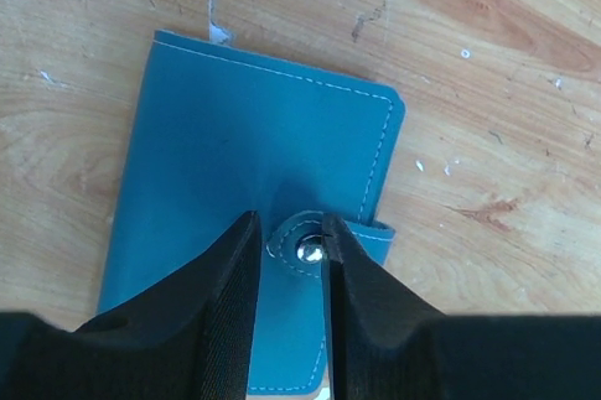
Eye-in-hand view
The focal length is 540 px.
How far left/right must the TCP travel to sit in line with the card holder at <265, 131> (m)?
left 0.008
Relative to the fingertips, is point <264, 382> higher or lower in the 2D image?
Lower.
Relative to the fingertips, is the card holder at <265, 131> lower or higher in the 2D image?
Higher.
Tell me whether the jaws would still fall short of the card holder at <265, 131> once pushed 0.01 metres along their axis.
Yes.
